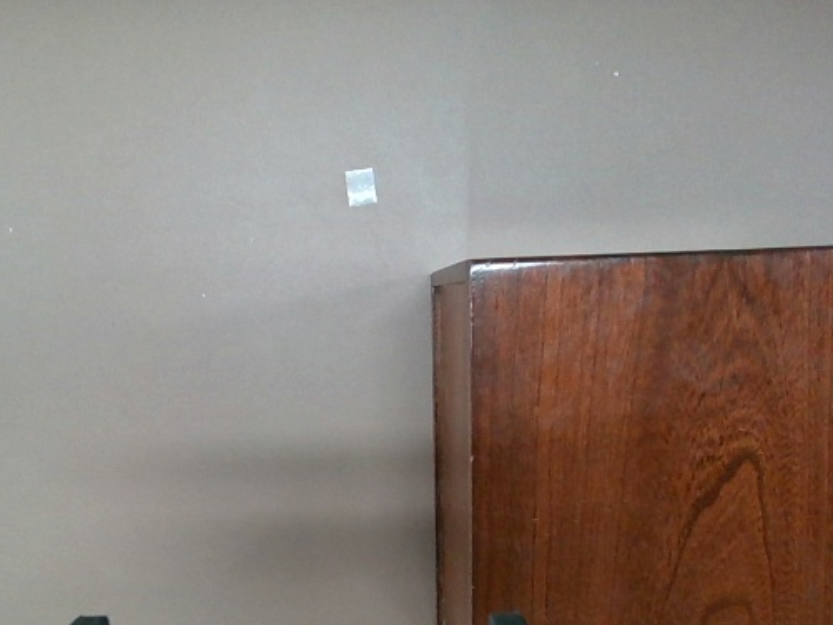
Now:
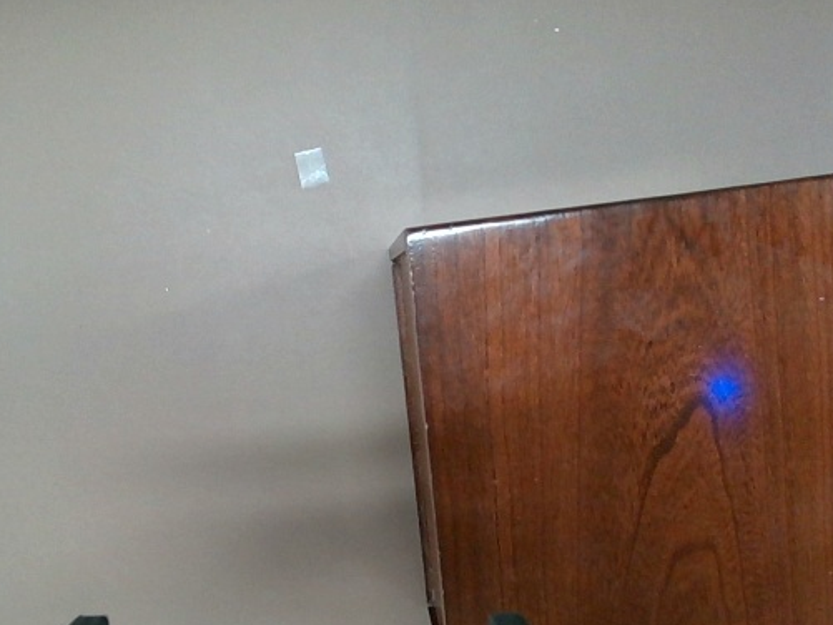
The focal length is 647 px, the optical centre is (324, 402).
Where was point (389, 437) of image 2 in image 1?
[414, 461]
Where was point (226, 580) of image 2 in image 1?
[236, 593]
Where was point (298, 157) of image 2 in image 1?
[348, 175]
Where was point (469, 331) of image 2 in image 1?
[524, 367]
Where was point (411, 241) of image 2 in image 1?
[474, 273]
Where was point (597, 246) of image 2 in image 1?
[659, 294]
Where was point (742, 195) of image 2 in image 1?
[807, 256]
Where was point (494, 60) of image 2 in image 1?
[552, 98]
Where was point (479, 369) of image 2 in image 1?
[530, 406]
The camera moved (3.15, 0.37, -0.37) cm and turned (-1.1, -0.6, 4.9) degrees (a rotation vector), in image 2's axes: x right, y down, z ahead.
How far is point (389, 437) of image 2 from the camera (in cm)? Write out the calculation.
Match in image 1: (414, 461)
Lens distortion: small
With the camera's turn undone = (414, 461) rotated by (1.1, 0.6, -4.9) degrees = (425, 440)
Shift in x = 425 - 389 = 36 px
Pixels from centre = 425 - 324 = 101 px
Depth = (focal length × move right - pixels from centre × move ahead) / shift = (647 × 3.15 - 101 × (-0.37)) / 36 = (2038.05 - (-37.37)) / 36 = 2075.42 / 36 = 57.7 cm
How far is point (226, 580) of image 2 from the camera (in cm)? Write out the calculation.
Match in image 1: (236, 593)
Lens distortion: small
With the camera's turn undone = (236, 593) rotated by (1.1, 0.6, -4.9) degrees = (259, 586)
Shift in x = 259 - 226 = 33 px
Pixels from centre = 259 - 324 = -65 px
Depth = (focal length × move right - pixels from centre × move ahead) / shift = (647 × 3.15 - (-65) × (-0.37)) / 33 = (2038.05 - 24.05) / 33 = 2014 / 33 = 61.0 cm
